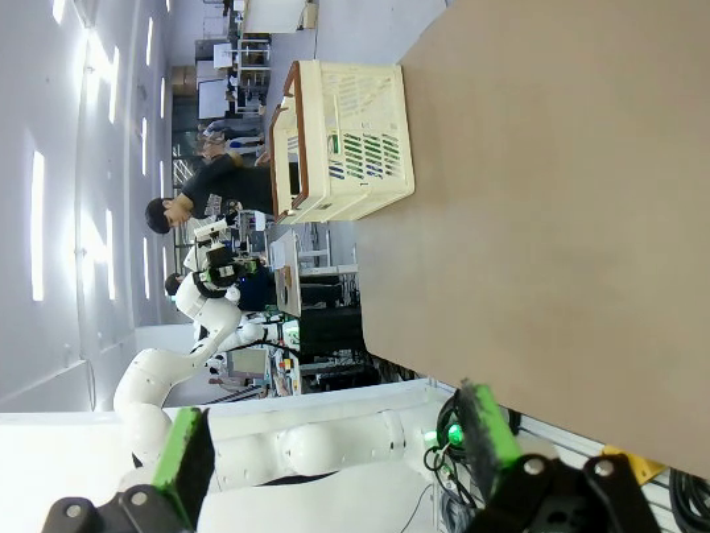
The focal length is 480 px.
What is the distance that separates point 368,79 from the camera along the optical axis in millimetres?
821

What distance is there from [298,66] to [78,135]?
368.0 cm

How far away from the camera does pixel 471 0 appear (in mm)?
596

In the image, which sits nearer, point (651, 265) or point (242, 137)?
point (651, 265)

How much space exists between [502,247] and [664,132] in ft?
0.95

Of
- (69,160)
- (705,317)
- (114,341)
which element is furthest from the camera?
(114,341)

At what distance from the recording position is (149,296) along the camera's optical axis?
500.7 centimetres

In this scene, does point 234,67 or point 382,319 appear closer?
point 382,319

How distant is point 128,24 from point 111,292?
311.8 centimetres

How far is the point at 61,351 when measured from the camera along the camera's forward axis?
3.07 meters

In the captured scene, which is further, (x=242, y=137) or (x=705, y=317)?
(x=242, y=137)

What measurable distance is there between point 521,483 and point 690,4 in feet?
1.32

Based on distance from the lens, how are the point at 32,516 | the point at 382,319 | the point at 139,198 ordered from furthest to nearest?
the point at 139,198, the point at 32,516, the point at 382,319

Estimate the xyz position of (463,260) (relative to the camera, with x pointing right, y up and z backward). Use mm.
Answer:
(164, 9, -701)

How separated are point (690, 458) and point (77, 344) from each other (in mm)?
3977

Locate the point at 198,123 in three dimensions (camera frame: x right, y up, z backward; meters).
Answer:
(-1.850, 1.711, -5.272)

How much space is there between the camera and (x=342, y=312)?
317.7 centimetres

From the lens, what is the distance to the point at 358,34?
3.41 m

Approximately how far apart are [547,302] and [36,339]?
3.27m

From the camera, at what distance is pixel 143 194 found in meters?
4.98

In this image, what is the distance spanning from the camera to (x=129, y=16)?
4600 millimetres

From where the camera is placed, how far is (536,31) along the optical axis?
47.9 cm

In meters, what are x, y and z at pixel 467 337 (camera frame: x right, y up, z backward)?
(0.171, -0.106, -0.699)
